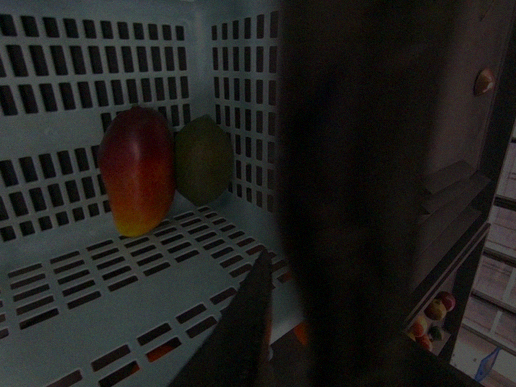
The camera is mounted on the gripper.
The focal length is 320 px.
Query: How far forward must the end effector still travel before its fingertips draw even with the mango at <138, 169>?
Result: The mango at <138, 169>: 165 mm.
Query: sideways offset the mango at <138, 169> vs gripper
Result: Just about 110 mm left.
